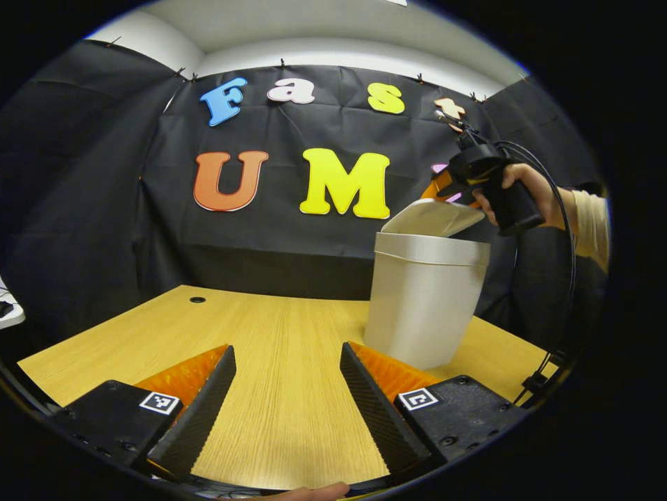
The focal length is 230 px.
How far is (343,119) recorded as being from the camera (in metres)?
0.79

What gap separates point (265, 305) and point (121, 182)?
30.72 inches

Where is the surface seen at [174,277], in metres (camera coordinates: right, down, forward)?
(-0.601, 0.118, 0.683)

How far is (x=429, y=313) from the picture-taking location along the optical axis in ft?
1.06

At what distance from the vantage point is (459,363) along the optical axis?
35.7cm

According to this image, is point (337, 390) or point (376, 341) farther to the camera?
point (376, 341)

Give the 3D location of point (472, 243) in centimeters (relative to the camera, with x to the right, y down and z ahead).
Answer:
(23.1, -1.4, 31.6)

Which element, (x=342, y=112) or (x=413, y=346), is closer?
(x=413, y=346)

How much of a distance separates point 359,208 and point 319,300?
396mm

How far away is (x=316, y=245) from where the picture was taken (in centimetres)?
77.0

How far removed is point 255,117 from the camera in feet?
2.43

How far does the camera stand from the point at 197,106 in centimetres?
68.6

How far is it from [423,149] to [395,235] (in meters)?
0.70

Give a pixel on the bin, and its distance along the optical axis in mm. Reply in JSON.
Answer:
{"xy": [426, 299], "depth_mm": 321}

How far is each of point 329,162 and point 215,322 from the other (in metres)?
0.71

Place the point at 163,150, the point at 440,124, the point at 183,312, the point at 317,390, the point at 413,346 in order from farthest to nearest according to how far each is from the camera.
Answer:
the point at 440,124
the point at 163,150
the point at 183,312
the point at 413,346
the point at 317,390

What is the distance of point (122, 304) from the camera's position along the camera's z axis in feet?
1.80

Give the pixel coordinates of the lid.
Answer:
(433, 217)

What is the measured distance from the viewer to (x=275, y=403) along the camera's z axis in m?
0.22

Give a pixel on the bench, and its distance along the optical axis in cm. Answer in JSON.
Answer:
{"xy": [278, 342], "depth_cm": 41.1}
